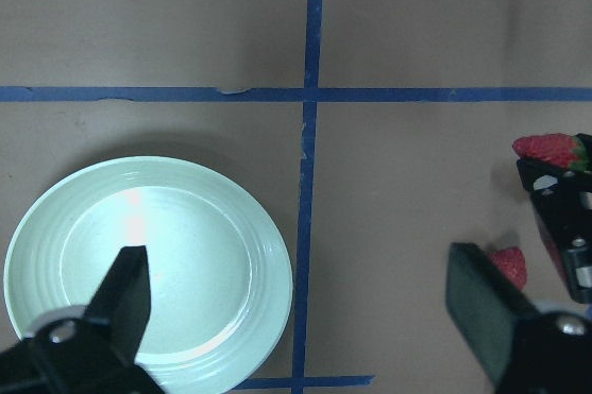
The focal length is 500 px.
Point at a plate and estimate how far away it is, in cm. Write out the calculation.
Position in the image: (221, 281)
Edges: (24, 218), (287, 318)
Apparent span = √((287 - 24)² + (318 - 218)²) = 281 px
Actual span ≈ 19.4 cm
Distance = focal length · actual span / apparent span = 500 · 19.4 / 281 = 34.5 cm
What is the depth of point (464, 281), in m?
0.132
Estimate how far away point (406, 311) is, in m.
0.391
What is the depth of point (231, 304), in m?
0.371
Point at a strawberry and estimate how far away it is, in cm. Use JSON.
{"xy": [561, 150], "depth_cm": 27.3}
